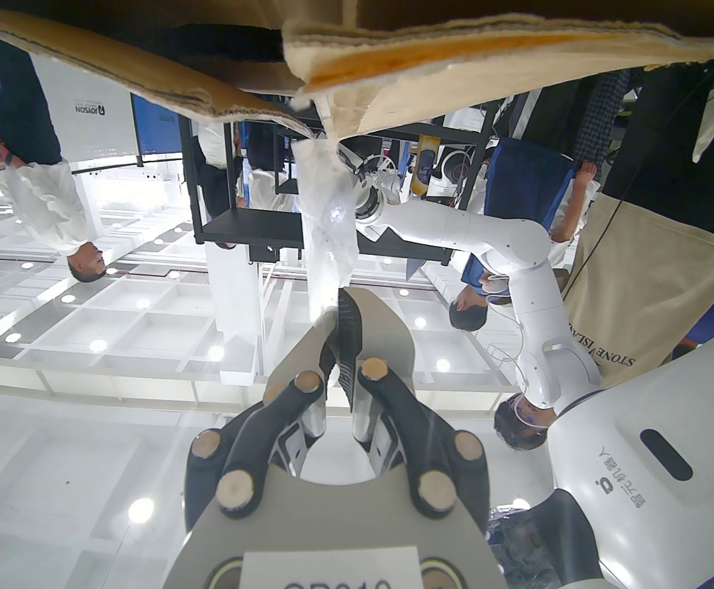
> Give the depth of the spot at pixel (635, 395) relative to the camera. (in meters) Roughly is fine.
0.34 meters
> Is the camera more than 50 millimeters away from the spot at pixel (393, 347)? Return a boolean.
true
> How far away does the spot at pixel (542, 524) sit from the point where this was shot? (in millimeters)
402 millimeters
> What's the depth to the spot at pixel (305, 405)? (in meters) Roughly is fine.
0.08 meters
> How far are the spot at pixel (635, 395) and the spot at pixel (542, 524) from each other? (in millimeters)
256 millimeters
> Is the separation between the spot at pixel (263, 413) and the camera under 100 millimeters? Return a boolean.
true
